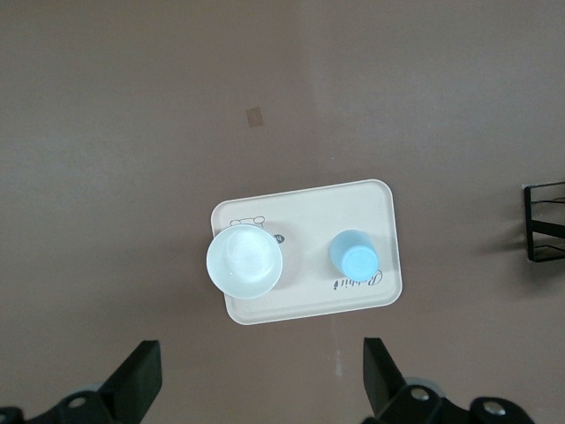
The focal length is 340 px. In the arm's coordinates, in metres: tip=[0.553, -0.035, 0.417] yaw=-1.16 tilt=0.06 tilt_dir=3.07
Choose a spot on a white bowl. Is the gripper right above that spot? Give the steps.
White bowl: pixel (244, 258)
Where the gripper would land: (286, 217)
Offset right in the picture ≈ -0.072 m
Offset up in the picture ≈ -0.065 m
Picture right, in the arm's axes = (cos(yaw), sin(yaw)) = (cos(-1.16), sin(-1.16)) = (0.399, -0.917)
Picture up, in the arm's axes = (-sin(yaw), cos(yaw)) = (0.917, 0.399)
Move = offset right × picture right + offset up × picture up = -0.072 × (0.399, -0.917) + (-0.065) × (0.917, 0.399) = (-0.088, 0.040) m
Target = tip + move = (0.553, -0.035) + (-0.088, 0.040) = (0.465, 0.005) m
Length of the move = √((-0.088)² + 0.040²) = 0.097 m
Lined up (within 0.02 m)? 0.097 ≥ 0.02, so no
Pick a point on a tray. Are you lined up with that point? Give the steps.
Tray: pixel (303, 218)
Where the gripper would land: (286, 217)
Offset right in the picture ≈ 0.028 m
Offset up in the picture ≈ -0.003 m
Picture right, in the arm's axes = (cos(yaw), sin(yaw)) = (cos(-1.16), sin(-1.16)) = (0.399, -0.917)
Picture up, in the arm's axes = (-sin(yaw), cos(yaw)) = (0.917, 0.399)
Move = offset right × picture right + offset up × picture up = 0.028 × (0.399, -0.917) + (-0.003) × (0.917, 0.399) = (0.008, -0.027) m
Target = tip + move = (0.553, -0.035) + (0.008, -0.027) = (0.561, -0.062) m
Length of the move = √(0.008² + (-0.027)²) = 0.028 m
Lined up (within 0.02 m)? 0.028 ≥ 0.02, so no
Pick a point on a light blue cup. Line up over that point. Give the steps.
Light blue cup: pixel (354, 256)
Where the gripper would land: (286, 217)
Offset right in the picture ≈ 0.101 m
Offset up in the picture ≈ -0.047 m
Picture right, in the arm's axes = (cos(yaw), sin(yaw)) = (cos(-1.16), sin(-1.16)) = (0.399, -0.917)
Picture up, in the arm's axes = (-sin(yaw), cos(yaw)) = (0.917, 0.399)
Move = offset right × picture right + offset up × picture up = 0.101 × (0.399, -0.917) + (-0.047) × (0.917, 0.399) = (-0.003, -0.111) m
Target = tip + move = (0.553, -0.035) + (-0.003, -0.111) = (0.550, -0.146) m
Length of the move = √((-0.003)² + (-0.111)²) = 0.111 m
Lined up already (within 0.02 m)? 0.111 ≥ 0.02, so no
